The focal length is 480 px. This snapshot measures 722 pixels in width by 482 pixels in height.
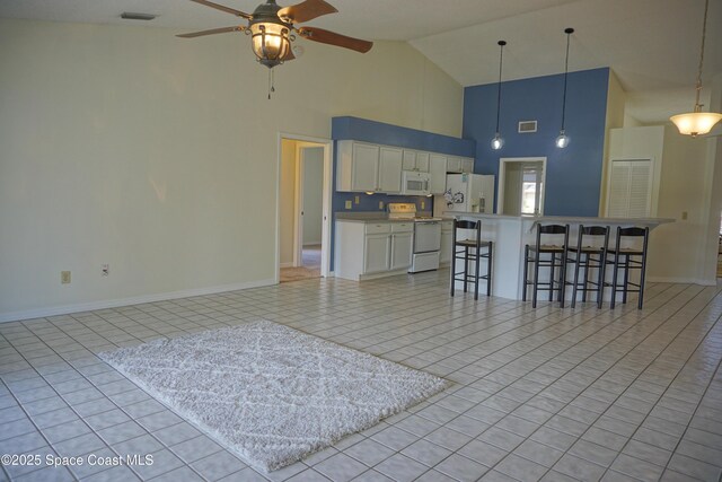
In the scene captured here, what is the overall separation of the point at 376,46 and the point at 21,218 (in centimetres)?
549

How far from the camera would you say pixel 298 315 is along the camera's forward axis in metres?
4.92

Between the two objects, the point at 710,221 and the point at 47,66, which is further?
the point at 710,221

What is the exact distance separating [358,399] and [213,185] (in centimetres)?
369

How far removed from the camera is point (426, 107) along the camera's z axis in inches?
344

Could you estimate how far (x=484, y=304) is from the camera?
5738 millimetres

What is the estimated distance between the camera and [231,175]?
232 inches

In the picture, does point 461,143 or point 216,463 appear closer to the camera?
point 216,463

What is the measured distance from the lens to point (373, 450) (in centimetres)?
238

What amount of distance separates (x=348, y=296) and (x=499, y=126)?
5.17m

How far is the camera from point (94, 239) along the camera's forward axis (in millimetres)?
4816

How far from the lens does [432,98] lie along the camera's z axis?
8.84 m

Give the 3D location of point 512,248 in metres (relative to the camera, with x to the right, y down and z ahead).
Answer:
(1.94, 0.10, 6.10)

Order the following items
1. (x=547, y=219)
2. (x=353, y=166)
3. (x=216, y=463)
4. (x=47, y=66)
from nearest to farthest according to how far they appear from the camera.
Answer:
(x=216, y=463), (x=47, y=66), (x=547, y=219), (x=353, y=166)

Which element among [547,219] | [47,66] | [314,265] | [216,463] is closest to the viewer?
[216,463]

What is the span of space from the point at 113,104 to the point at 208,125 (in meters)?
1.04

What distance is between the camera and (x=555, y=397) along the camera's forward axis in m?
3.07

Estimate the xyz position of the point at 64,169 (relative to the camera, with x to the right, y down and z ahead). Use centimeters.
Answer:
(-284, -68, 457)

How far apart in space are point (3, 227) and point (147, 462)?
3.20 m

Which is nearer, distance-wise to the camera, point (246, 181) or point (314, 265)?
point (246, 181)

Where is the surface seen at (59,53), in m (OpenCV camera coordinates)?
(-2.81, -1.75, 4.44)

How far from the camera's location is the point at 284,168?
7.77m

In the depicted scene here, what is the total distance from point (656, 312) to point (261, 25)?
5356 mm
